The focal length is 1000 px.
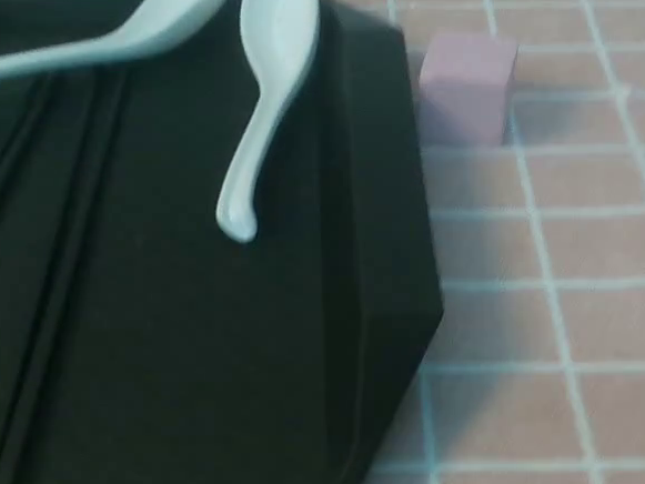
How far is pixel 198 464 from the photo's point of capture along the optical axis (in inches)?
11.80

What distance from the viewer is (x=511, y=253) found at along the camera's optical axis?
14.67 inches

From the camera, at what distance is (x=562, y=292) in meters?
0.357

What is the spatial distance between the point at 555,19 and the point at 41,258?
0.908 feet

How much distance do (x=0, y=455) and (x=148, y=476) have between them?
4.7 cm

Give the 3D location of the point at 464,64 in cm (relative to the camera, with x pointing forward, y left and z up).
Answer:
(41.2, -5.8, 7.2)

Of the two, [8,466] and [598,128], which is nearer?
[8,466]

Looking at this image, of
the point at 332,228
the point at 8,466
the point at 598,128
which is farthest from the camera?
the point at 598,128

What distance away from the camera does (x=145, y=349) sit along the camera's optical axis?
33.6 cm

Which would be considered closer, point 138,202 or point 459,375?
point 459,375

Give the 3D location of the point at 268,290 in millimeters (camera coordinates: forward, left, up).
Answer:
(357, 19, -17)

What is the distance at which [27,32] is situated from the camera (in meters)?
0.489

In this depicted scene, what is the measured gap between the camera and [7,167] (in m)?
0.407

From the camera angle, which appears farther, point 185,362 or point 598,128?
point 598,128

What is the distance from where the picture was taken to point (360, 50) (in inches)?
16.56

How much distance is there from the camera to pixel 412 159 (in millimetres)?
364

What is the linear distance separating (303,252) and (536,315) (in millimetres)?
87

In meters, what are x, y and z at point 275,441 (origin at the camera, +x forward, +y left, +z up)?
(0.306, 0.014, -0.061)

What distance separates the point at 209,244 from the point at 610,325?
0.147 meters

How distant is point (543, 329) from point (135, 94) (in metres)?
0.213

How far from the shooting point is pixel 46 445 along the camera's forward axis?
306mm

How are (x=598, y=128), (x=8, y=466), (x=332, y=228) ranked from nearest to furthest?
1. (x=8, y=466)
2. (x=332, y=228)
3. (x=598, y=128)

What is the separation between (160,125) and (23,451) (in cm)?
17.2
